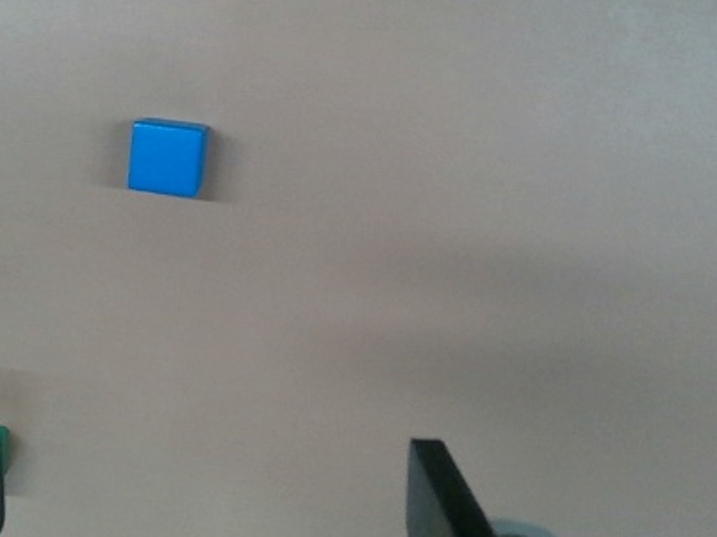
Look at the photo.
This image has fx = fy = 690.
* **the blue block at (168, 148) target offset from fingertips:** left: 51 mm, up: 60 mm, forward: 352 mm
